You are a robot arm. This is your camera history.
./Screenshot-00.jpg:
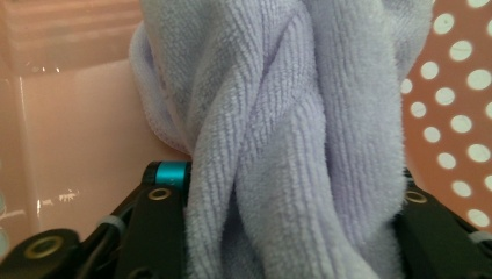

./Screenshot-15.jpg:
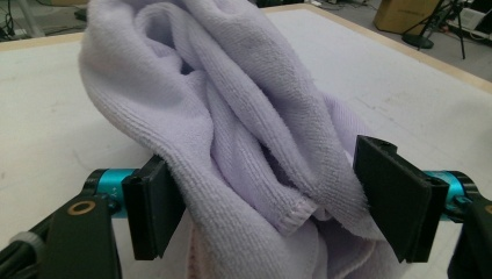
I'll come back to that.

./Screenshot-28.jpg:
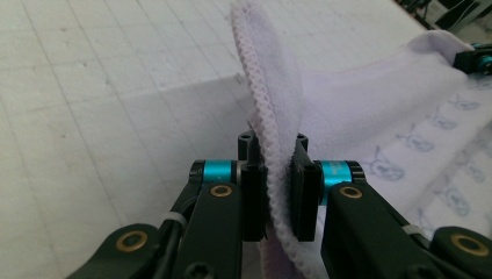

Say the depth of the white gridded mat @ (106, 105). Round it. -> Approx. 11 centimetres
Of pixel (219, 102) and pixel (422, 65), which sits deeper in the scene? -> Pixel (422, 65)
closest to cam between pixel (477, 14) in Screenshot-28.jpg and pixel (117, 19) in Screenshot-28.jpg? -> Pixel (117, 19) in Screenshot-28.jpg
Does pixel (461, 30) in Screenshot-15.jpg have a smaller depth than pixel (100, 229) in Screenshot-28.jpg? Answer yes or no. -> No
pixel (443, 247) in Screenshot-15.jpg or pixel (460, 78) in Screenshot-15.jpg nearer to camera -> Pixel (443, 247) in Screenshot-15.jpg
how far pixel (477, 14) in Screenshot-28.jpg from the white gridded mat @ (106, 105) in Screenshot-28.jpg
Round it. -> Approx. 380 centimetres
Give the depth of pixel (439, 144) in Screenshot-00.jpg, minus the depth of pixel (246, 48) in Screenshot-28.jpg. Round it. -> 6 centimetres
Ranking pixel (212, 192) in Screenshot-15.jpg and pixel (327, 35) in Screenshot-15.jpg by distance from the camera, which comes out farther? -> Pixel (327, 35) in Screenshot-15.jpg
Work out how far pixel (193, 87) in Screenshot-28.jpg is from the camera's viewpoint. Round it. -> Approx. 14 centimetres
